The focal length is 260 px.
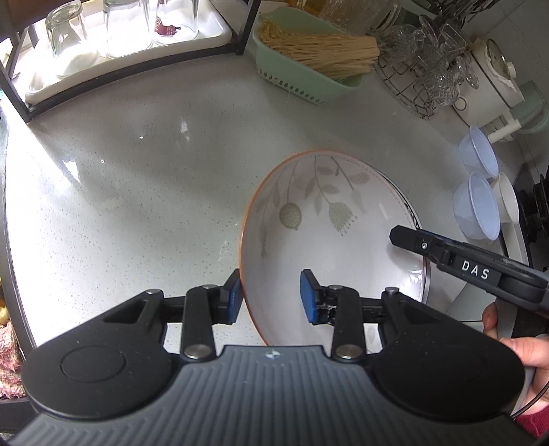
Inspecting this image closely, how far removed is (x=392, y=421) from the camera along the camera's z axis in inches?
1.36

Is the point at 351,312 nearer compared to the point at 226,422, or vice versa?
the point at 226,422

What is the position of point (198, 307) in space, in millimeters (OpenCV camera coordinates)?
(-27, 32, 84)

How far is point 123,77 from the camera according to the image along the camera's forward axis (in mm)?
225

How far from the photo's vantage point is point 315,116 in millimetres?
293

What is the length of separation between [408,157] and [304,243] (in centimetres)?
24.1

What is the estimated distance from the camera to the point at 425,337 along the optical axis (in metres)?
0.060

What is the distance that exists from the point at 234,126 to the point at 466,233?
387mm

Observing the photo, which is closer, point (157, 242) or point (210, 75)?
point (157, 242)

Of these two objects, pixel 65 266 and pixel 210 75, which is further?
pixel 210 75

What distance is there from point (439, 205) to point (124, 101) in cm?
43.9

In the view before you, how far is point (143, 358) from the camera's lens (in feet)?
0.170

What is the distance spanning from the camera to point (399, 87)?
38.7cm

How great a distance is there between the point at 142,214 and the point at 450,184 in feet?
1.472

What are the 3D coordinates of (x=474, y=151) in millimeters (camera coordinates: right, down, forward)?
(381, -125, 366)

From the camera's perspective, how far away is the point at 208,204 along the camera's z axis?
223 mm

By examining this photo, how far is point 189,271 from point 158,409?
170 mm

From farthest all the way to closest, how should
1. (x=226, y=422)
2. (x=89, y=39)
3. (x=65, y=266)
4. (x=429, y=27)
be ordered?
1. (x=429, y=27)
2. (x=89, y=39)
3. (x=65, y=266)
4. (x=226, y=422)

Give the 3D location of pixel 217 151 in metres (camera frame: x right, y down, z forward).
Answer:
(-0.055, -0.063, 0.240)

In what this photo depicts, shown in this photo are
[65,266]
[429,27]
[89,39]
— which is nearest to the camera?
[65,266]

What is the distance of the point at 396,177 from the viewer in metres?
0.312

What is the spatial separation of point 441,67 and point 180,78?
0.392 meters

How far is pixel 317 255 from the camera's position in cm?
21.1
